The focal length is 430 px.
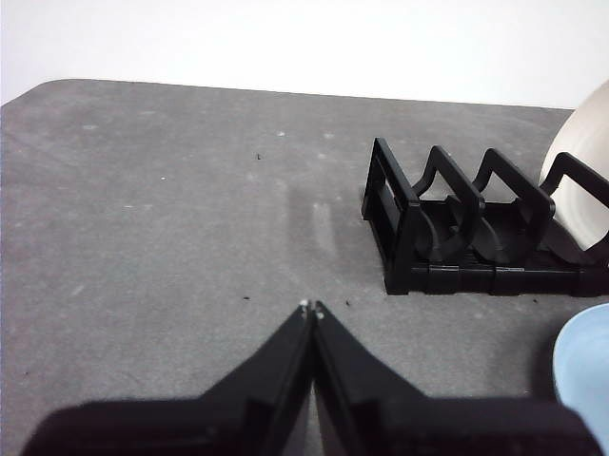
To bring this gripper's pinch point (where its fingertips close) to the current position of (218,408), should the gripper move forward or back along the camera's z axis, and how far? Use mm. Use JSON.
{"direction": "back", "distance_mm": 77}

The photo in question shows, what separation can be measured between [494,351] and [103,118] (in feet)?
1.748

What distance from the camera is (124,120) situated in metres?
0.567

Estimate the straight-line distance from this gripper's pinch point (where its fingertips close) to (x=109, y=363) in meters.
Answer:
0.171

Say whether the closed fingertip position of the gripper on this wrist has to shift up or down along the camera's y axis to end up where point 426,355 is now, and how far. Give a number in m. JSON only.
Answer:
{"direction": "down", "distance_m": 0.055}

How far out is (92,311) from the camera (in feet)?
0.921

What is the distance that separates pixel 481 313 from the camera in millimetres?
315

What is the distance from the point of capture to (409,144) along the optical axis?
1.930 feet

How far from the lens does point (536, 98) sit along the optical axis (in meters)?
0.795

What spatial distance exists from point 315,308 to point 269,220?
27.1cm

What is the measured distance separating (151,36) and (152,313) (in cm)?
56.4

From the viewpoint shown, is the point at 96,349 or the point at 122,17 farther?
the point at 122,17

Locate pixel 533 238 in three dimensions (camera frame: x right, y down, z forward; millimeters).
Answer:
(161, 8, 316)

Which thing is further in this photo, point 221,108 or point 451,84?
point 451,84

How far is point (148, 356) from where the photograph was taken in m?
0.255

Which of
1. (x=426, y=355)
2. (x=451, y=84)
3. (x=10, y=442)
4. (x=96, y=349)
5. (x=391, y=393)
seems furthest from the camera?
(x=451, y=84)

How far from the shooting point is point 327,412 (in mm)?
97

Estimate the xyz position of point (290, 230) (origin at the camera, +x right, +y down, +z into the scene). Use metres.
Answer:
(-0.019, 0.002, 0.383)

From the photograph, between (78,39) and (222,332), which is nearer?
(222,332)

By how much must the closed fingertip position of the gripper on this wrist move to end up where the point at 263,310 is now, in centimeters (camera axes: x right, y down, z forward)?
(-3.3, 2.9, 16.4)

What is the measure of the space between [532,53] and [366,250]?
60.0 centimetres

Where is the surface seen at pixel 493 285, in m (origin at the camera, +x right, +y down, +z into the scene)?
(0.139, 0.044, 0.331)

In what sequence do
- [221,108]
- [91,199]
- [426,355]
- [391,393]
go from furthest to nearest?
1. [221,108]
2. [91,199]
3. [426,355]
4. [391,393]

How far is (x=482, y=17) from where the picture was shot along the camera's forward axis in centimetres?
71.3

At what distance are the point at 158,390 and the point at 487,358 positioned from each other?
0.201m

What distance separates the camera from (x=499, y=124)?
69.3cm

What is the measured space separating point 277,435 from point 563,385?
23.9cm
